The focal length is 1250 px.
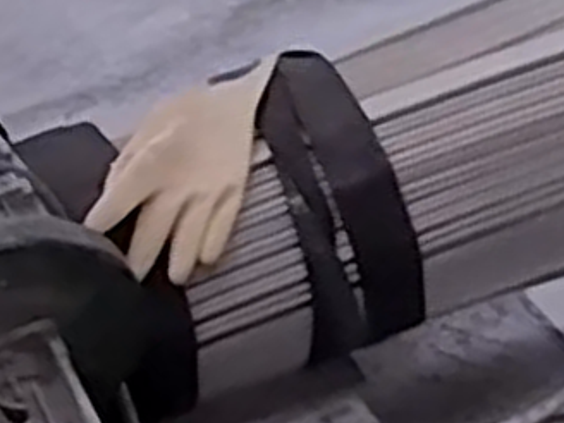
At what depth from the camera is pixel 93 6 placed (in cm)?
195.7

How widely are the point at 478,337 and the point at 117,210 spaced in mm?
455

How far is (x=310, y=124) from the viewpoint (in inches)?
37.49

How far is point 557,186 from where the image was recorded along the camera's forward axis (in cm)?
96.6

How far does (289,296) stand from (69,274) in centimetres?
25.6

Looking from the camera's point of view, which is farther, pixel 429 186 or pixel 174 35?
pixel 174 35

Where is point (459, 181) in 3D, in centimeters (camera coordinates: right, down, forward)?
(13.3, -2.3, 95.6)

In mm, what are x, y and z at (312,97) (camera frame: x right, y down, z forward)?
(23, -89, 974)

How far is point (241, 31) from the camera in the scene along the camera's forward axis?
191.2 cm

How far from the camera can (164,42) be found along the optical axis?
1885mm

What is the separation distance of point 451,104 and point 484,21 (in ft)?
0.297

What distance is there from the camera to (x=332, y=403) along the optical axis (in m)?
1.034

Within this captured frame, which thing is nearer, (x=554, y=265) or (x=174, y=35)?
(x=554, y=265)

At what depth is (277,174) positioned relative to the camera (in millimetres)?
936

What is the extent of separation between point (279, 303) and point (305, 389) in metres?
0.144

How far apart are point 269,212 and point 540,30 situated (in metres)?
0.275

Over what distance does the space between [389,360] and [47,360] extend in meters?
0.558

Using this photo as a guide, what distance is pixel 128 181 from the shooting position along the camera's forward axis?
0.911 metres

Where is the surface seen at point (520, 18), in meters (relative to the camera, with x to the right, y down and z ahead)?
(0.191, -0.156, 1.020)

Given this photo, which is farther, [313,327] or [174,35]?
[174,35]

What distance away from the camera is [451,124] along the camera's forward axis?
975 millimetres
